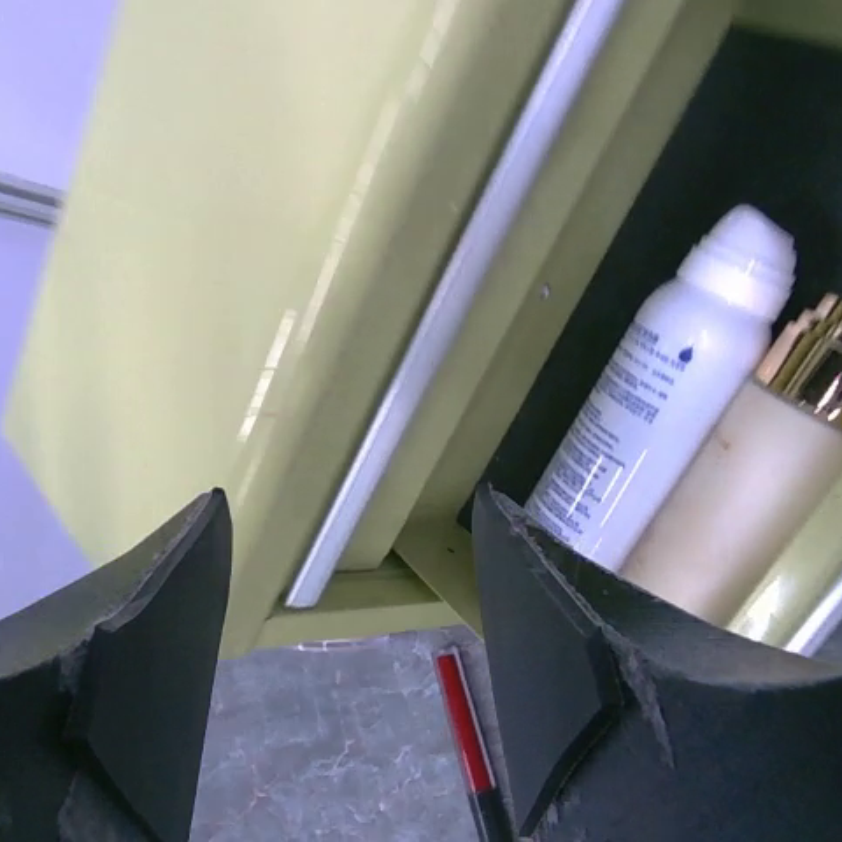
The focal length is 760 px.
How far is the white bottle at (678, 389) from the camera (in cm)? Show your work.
Physical size ≈ 3.8 cm
Opposite edges: (618, 348), (718, 416)
Size in the image = √((718 − 618)² + (416 − 348)²) = 121 px
Depth = focal length × physical size / size in the image = 760 × 3.8 / 121 = 23.9 cm
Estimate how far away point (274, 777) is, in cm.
48.0
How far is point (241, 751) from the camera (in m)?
0.512
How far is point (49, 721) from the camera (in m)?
0.063
